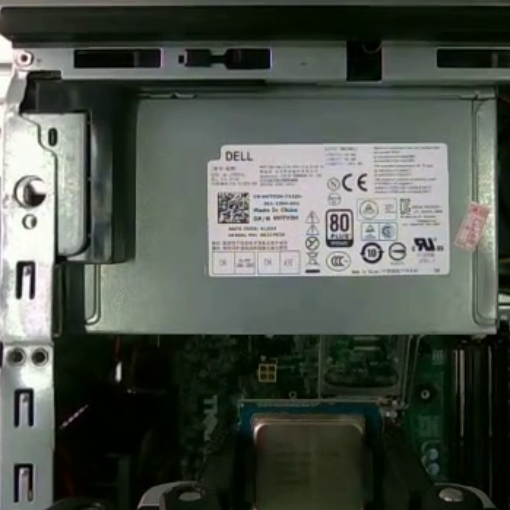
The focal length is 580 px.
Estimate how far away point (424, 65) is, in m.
0.178
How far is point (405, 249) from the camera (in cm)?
18.6
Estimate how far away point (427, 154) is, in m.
0.186
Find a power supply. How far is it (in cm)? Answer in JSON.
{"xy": [291, 211], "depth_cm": 18.6}
